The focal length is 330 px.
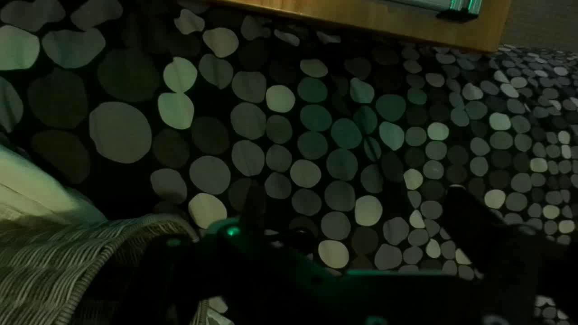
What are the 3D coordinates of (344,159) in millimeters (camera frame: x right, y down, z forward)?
(73, -6, 457)

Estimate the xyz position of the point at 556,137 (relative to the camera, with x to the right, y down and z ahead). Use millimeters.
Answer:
(388, -39, 486)

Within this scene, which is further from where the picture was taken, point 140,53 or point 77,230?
point 140,53

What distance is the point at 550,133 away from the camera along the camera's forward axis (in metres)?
0.487

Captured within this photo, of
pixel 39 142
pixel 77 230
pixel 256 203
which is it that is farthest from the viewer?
pixel 39 142

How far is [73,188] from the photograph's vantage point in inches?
17.82

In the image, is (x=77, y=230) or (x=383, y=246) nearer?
(x=77, y=230)

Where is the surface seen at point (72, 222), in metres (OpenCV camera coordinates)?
(-0.290, 0.077, 0.438)

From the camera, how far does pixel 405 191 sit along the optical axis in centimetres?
46.9

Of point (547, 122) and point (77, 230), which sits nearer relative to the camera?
point (77, 230)

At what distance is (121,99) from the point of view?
0.441m

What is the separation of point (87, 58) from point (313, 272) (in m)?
0.475

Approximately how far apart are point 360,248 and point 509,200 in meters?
0.227

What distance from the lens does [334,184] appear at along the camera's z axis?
1.509 feet

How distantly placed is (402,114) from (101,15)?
43.3 centimetres

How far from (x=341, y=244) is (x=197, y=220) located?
8.12 inches

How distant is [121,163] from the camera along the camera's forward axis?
17.60 inches

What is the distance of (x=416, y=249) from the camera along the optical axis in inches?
18.89

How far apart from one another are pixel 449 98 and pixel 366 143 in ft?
0.481

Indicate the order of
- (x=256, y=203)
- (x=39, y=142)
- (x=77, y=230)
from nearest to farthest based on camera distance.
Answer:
(x=256, y=203) → (x=77, y=230) → (x=39, y=142)

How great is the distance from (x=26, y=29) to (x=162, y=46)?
170 mm

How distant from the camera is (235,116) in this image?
45.5cm

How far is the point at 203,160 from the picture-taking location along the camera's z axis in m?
0.451
